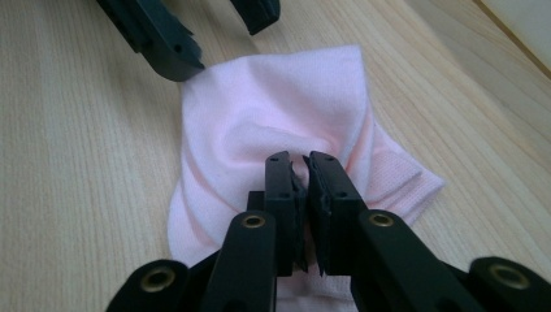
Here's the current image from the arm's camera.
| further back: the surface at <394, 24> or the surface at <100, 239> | surface at <394, 24> |
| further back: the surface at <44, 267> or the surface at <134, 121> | surface at <134, 121> |
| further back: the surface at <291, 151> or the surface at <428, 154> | surface at <428, 154> |
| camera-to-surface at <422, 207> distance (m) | 0.11 |
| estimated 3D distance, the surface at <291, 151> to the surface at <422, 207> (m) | 0.06 |
